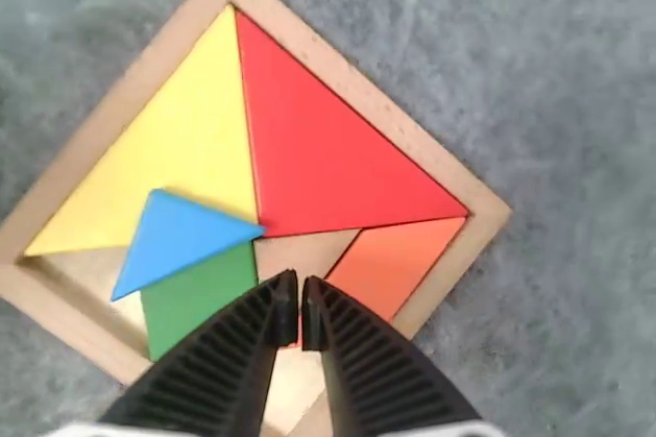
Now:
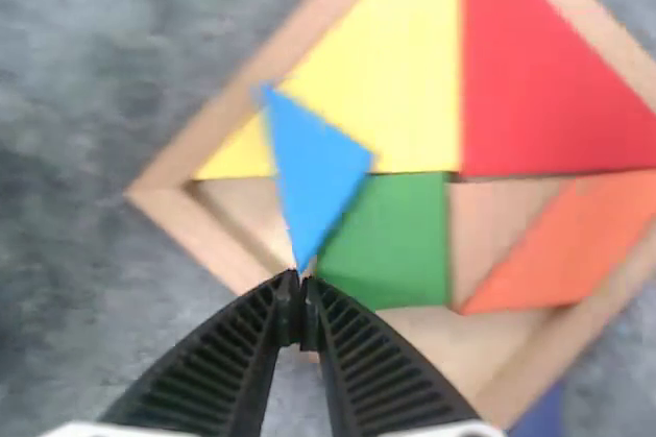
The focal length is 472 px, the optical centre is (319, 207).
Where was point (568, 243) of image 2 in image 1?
[366, 282]
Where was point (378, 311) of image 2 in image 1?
hidden
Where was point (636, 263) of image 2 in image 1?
[426, 295]
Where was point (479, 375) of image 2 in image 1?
[302, 395]
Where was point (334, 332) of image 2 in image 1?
on the gripper
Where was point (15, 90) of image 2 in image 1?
out of view
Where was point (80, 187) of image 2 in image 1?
out of view
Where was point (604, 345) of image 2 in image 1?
hidden
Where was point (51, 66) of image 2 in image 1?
out of view
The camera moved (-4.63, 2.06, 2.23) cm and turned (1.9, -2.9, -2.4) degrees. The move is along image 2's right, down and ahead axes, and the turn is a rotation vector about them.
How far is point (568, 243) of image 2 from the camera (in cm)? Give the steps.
Same point in image 1: (366, 282)
Lens distortion: small
Corrected for the turn = (366, 282) rotated by (-1.9, 2.9, 2.4) degrees = (387, 301)
Shift in x = 387 − 568 = -181 px
Pixels from centre = 387 − 319 = 68 px
Depth = (focal length × move right − pixels from centre × move ahead) / shift = (472 × (-4.63) − 68 × 2.23) / (-181) = (-2185.36 − 151.64) / (-181) = -2337 / (-181) = 12.9 cm
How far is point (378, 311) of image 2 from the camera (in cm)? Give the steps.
Same point in image 1: hidden, so can't triangulate
Estimated depth ≈ 13.5 cm
